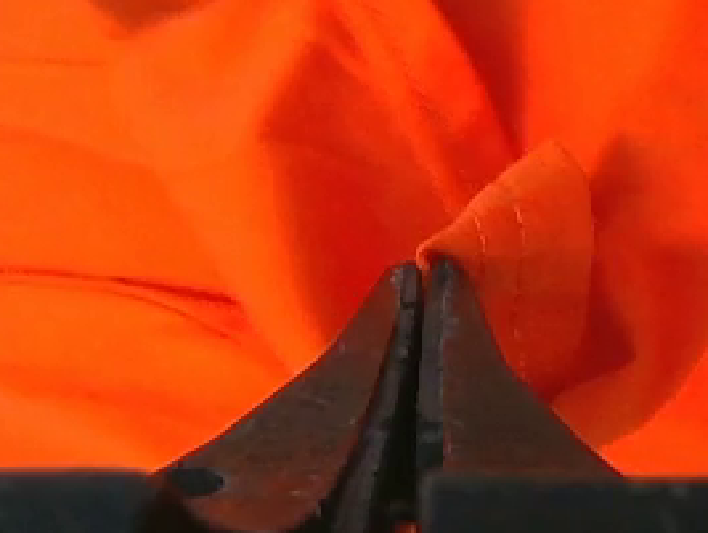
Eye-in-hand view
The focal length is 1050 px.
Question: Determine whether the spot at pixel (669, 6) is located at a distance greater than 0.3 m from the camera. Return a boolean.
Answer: False

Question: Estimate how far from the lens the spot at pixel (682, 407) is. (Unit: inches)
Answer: It's roughly 9.3 in from the lens.

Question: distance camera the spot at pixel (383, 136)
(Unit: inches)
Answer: That's 10.1 in.

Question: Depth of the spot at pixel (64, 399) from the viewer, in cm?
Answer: It's about 36.3 cm away.

